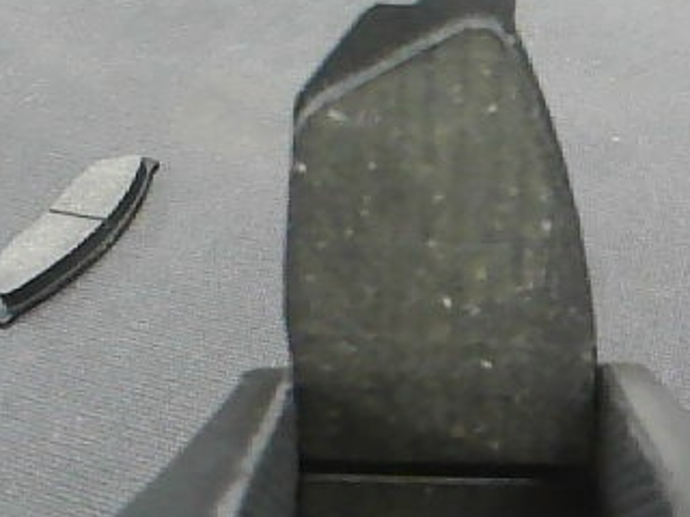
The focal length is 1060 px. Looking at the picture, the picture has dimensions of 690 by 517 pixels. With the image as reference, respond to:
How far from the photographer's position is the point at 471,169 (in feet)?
0.370

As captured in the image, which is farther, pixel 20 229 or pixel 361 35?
pixel 20 229

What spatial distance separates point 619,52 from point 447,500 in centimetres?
49.4

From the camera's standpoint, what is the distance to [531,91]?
0.375ft

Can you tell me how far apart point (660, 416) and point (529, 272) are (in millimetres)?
20

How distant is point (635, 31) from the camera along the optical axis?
58.6 cm

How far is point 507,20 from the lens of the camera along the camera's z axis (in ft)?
0.380

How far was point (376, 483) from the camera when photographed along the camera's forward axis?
0.390 ft

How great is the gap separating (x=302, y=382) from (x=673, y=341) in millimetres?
324

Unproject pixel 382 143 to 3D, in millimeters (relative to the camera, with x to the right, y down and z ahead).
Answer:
(4, -12, 113)

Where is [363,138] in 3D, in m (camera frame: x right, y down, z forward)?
(0.002, -0.013, 0.113)

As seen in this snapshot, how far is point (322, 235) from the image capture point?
0.376 feet

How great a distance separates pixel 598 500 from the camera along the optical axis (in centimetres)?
11.6

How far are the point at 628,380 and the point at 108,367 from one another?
36.1cm

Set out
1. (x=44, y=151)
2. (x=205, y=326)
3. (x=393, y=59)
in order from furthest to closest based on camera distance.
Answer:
(x=44, y=151)
(x=205, y=326)
(x=393, y=59)

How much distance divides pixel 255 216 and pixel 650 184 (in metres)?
0.186

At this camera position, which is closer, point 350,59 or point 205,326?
point 350,59

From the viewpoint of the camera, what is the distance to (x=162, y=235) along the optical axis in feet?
1.675

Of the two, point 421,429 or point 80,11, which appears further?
point 80,11

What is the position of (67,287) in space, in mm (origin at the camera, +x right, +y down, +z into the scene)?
(-123, 12, 493)

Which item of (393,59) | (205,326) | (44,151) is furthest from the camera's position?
(44,151)

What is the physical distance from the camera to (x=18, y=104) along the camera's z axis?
617mm

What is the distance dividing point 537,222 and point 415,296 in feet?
0.051
